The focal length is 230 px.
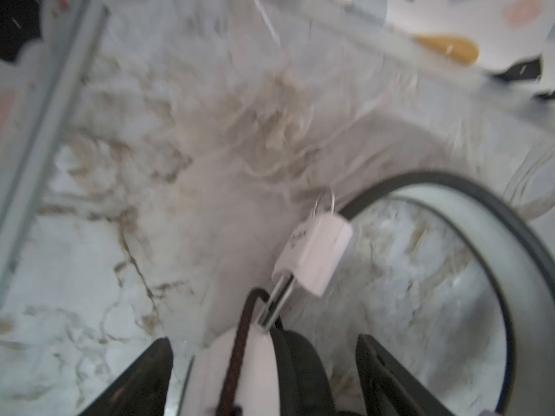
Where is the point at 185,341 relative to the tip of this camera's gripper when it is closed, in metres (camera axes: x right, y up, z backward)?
(-0.048, -0.018, -0.040)

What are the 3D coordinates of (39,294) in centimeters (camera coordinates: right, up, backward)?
(-13.5, -4.5, -12.2)

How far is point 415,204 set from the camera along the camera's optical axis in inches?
6.17

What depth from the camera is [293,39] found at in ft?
0.500

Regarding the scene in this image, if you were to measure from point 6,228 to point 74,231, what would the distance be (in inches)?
1.43

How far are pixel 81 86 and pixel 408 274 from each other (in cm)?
22.5

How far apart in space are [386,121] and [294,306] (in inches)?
4.93

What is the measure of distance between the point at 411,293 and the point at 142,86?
0.672 ft

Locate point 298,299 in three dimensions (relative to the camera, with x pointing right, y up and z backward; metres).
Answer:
(0.012, -0.053, -0.142)

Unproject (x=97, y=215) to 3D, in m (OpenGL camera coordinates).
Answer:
(-0.104, -0.004, -0.129)

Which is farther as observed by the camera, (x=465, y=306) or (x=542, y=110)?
(x=542, y=110)

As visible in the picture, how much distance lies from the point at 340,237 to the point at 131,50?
15.5 cm

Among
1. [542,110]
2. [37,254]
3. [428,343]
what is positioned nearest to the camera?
[37,254]

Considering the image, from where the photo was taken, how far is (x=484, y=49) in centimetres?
18.0

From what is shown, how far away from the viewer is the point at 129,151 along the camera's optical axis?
5.27 inches

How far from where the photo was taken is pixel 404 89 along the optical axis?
161mm

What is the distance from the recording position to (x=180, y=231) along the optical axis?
135mm

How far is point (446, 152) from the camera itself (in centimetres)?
16.2

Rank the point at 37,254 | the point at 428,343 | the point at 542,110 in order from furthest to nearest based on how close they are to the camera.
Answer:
the point at 542,110 > the point at 428,343 > the point at 37,254

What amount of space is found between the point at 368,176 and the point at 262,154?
0.228 ft

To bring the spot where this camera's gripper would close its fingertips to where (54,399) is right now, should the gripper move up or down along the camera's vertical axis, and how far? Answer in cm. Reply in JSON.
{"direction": "down", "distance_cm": 4.6}

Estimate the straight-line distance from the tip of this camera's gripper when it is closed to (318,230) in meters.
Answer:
0.052

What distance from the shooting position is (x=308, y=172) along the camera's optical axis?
0.148 metres

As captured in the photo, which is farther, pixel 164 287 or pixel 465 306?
pixel 465 306

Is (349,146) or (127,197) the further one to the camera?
(349,146)

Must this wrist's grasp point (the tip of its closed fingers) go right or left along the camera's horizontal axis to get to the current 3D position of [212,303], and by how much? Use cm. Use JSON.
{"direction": "left", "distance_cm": 3.3}

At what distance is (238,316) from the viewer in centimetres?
13.6
